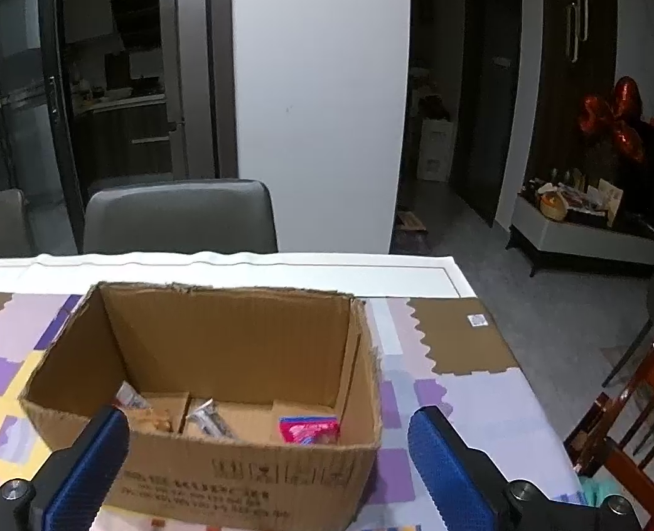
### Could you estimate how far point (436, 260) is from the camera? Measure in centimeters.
70.7

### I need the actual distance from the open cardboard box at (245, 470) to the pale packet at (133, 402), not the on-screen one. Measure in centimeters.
19.7

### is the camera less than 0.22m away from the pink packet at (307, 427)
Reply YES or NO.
NO.

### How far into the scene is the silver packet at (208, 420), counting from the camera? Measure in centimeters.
33.9

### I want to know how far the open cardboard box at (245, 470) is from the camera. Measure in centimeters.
19.8

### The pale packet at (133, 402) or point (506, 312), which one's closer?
pale packet at (133, 402)

